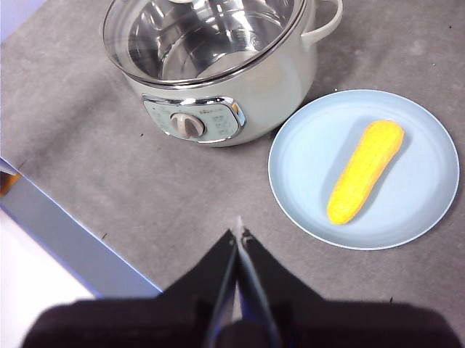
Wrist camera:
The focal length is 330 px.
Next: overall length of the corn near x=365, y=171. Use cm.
13.2 cm
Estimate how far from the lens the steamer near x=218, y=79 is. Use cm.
32.7 cm
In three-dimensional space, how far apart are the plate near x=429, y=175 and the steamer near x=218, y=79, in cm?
25.0 cm
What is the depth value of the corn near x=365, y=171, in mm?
345 mm
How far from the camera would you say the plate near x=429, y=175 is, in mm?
361 mm
